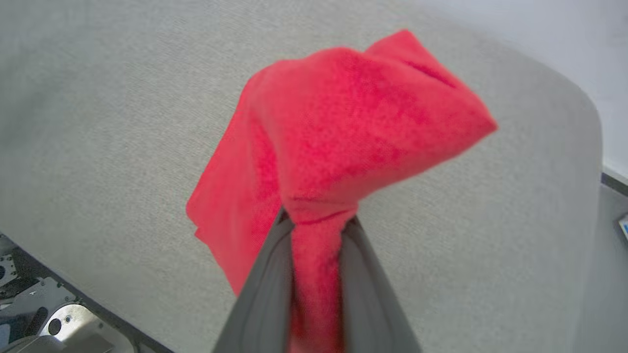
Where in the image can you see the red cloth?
(353, 127)

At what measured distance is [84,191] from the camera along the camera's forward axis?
23.5 cm

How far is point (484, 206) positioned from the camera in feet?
0.79

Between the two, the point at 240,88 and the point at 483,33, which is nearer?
the point at 240,88

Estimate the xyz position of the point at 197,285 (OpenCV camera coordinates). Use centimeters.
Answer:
(-10.7, 10.6, 22.1)

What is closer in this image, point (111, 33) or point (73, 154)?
point (73, 154)

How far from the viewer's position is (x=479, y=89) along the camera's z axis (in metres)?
0.28

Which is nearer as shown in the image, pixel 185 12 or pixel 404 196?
pixel 404 196

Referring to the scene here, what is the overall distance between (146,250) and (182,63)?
0.653 feet

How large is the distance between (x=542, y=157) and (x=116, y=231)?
0.46m

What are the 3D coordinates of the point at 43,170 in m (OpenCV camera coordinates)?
(-0.283, -0.001, 0.239)

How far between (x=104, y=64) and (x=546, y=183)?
20.01 inches

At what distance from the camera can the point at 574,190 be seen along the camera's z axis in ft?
0.83

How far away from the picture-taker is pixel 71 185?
23.6cm

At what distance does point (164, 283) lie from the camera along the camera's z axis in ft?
0.73

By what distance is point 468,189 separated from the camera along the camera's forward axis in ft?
0.80

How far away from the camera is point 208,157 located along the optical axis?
0.24m

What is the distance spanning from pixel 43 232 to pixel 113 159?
107 mm
